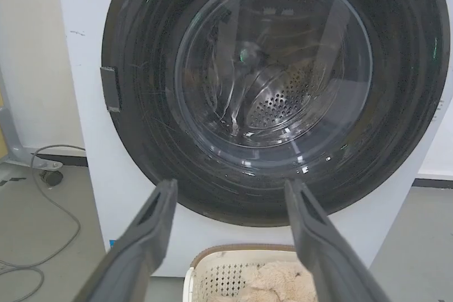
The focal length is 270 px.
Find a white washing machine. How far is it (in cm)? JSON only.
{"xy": [257, 80], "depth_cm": 47.2}
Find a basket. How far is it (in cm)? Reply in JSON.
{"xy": [213, 277], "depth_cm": 58.7}
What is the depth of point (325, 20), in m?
0.40
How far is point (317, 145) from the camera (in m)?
0.51
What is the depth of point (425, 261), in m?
0.80
